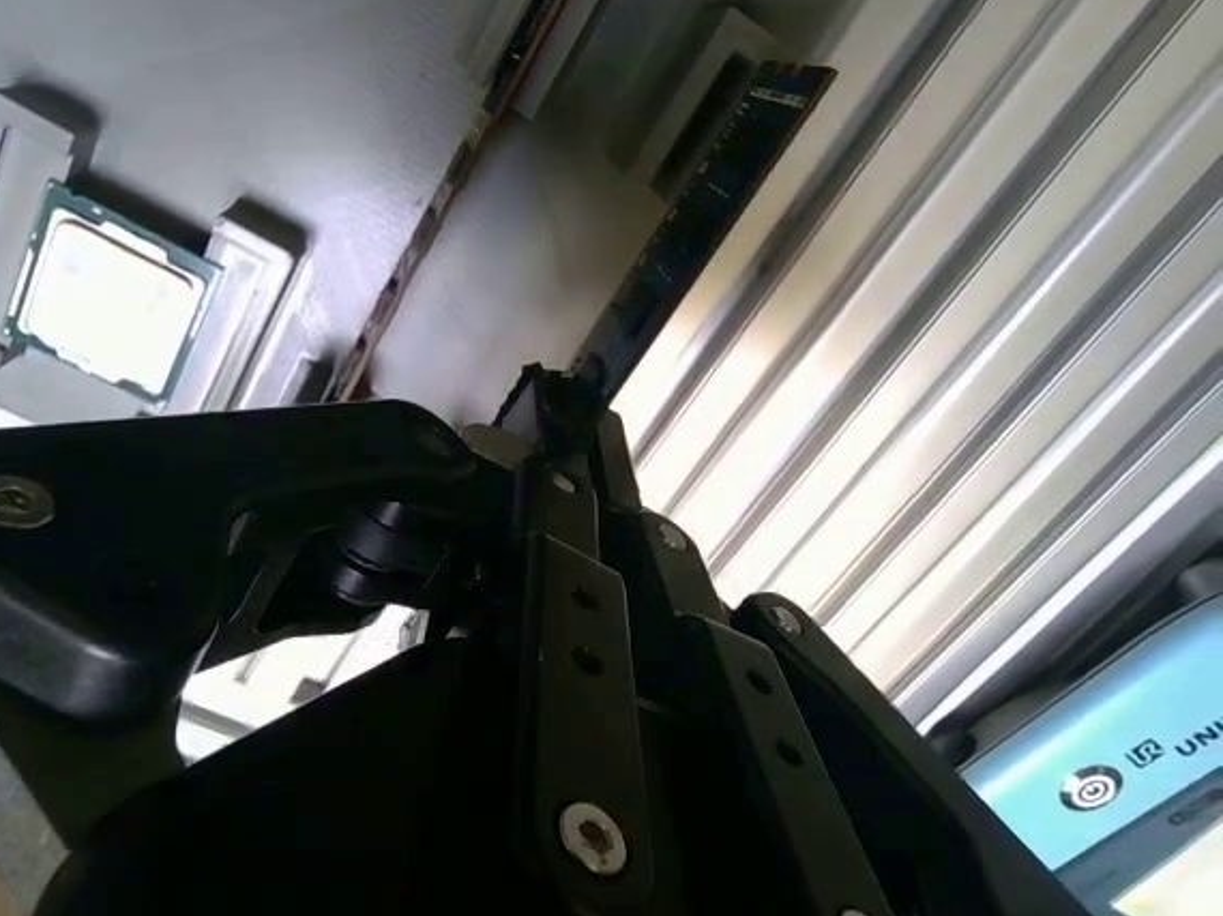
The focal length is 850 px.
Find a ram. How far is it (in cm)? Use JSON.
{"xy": [698, 224], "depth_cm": 14.3}
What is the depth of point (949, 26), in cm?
17.9
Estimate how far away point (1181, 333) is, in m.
0.214
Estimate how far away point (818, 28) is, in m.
0.178
